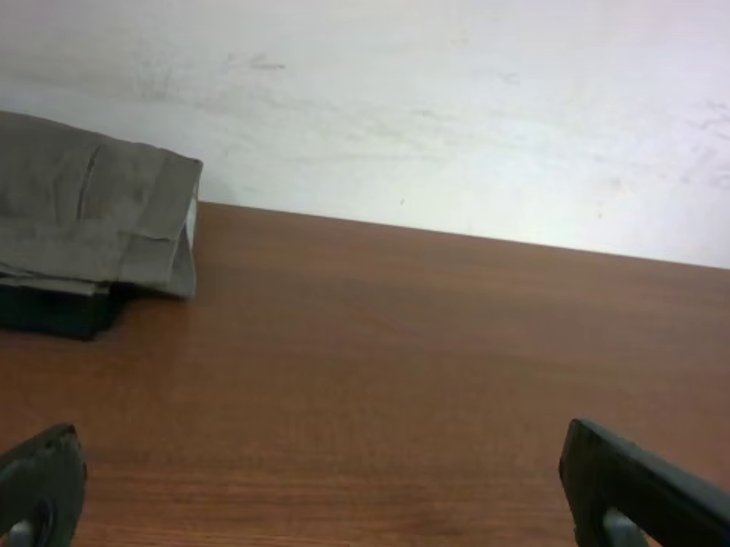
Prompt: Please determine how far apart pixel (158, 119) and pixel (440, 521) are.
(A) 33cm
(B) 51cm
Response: (B) 51cm

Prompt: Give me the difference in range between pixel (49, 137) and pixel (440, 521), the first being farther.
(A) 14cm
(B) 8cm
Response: (A) 14cm

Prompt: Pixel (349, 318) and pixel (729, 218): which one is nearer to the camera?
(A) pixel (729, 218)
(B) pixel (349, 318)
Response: (B) pixel (349, 318)

